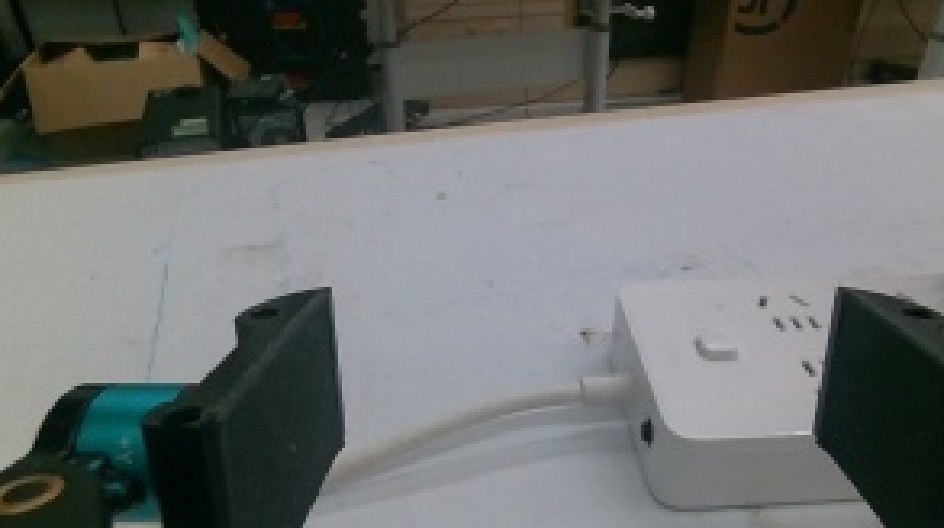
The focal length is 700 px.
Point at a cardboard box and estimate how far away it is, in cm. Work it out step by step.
Position in the image: (778, 14)
Edges: (694, 19), (858, 19)
Size in pixels = 858 - 694 = 164 px
Physical size ≈ 60.2 cm
Distance = focal length * physical size / size in pixels = 700 * 60.2 / 164 = 257.0 cm
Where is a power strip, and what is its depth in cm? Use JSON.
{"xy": [720, 339], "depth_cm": 23.4}
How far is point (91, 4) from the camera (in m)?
2.65
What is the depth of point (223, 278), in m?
0.33
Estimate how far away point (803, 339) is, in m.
0.24
